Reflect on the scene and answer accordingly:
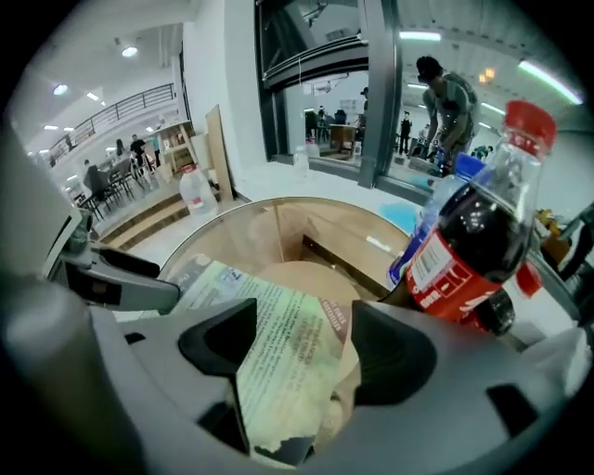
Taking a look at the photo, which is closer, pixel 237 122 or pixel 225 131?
pixel 237 122

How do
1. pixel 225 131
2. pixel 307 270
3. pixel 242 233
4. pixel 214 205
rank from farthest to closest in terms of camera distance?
pixel 214 205 → pixel 225 131 → pixel 307 270 → pixel 242 233

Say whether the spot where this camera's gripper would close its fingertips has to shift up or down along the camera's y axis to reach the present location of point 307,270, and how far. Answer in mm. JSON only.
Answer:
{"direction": "down", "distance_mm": 85}

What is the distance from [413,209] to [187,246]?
802mm

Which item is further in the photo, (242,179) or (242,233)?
(242,179)

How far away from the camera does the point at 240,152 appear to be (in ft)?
3.152

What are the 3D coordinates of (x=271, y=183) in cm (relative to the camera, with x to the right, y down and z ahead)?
(-18.7, -31.4, 81.5)

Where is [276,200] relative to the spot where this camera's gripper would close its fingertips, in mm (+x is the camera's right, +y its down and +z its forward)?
(-79, -165, 345)

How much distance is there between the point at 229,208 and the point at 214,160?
723 millimetres

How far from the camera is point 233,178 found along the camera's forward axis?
131.8 cm

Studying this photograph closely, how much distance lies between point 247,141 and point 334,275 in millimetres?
1137

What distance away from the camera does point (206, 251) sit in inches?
13.79

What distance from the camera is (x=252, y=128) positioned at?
910 mm

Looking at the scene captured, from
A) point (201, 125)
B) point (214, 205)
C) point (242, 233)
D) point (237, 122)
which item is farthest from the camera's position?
point (201, 125)

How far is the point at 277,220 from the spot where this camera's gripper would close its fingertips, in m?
0.413

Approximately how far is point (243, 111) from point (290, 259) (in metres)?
1.109

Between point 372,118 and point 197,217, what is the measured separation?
1.482 meters

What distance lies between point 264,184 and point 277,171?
0.680 ft

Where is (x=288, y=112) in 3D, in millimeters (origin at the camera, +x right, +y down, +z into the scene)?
(-120, -1058, 980)

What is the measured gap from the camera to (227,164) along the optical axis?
123.8cm

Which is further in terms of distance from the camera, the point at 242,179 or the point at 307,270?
the point at 242,179

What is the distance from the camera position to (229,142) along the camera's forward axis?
0.989 metres

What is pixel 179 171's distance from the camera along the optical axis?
199.3 centimetres

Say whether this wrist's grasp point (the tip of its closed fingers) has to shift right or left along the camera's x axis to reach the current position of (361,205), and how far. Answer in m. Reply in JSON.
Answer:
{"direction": "right", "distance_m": 0.247}

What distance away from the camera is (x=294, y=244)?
65.9cm

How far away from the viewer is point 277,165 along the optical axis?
41.76 inches

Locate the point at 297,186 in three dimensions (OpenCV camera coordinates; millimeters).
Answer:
(-25, -265, 738)
